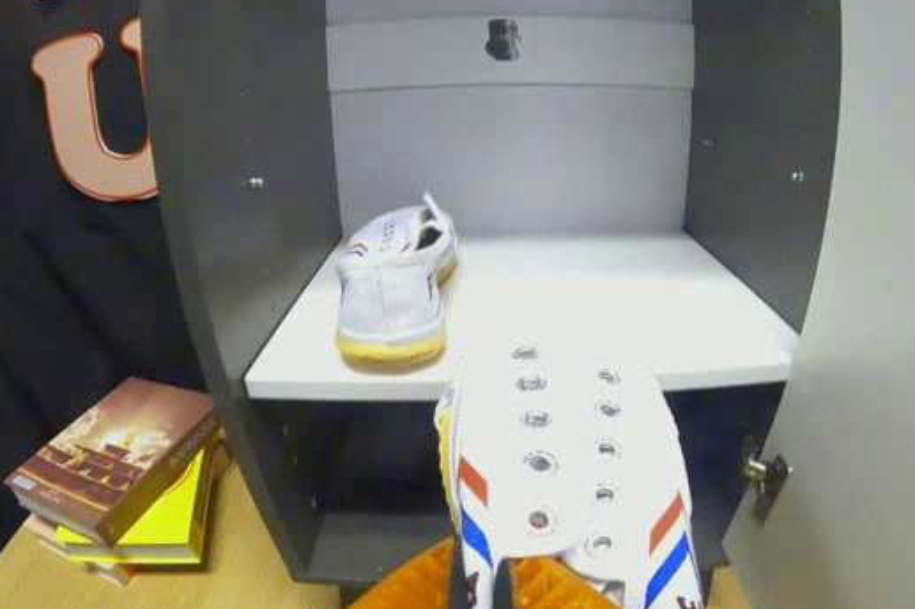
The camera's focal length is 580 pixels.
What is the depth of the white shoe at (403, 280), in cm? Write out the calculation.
Physical size ~ 6.1 cm
Edge pixels: (340, 280), (443, 280)
Size in the image = 443 - 340 = 103 px
Distance from the camera = focal length * physical size / size in the image = 580 * 6.1 / 103 = 34.3 cm
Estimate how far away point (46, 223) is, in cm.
65.0
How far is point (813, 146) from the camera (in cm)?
30.2
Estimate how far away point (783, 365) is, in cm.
33.0
